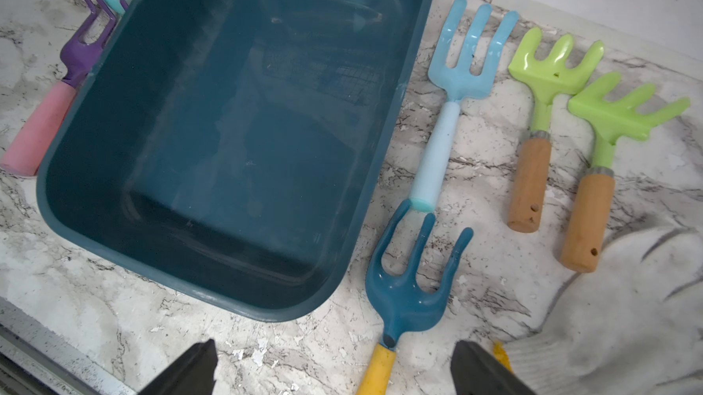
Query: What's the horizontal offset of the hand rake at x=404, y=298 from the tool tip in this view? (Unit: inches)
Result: right: 2.5 inches
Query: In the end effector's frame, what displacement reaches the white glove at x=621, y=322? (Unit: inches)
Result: right: 9.1 inches, down: 3.2 inches, forward: 3.5 inches
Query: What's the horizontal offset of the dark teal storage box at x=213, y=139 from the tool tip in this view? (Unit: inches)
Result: left: 4.6 inches
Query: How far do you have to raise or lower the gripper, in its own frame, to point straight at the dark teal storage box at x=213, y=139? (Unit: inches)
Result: up: 1.1 inches
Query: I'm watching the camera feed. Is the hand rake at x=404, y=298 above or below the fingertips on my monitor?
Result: above
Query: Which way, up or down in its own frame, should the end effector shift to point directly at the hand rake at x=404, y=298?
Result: down
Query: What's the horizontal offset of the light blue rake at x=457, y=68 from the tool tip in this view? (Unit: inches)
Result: right: 5.2 inches
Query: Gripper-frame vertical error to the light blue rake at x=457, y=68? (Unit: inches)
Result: up: 3.4 inches
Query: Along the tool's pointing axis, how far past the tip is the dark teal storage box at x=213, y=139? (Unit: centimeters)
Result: approximately 20.7 centimeters
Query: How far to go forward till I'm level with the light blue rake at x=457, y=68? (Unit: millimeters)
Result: approximately 241 millimeters
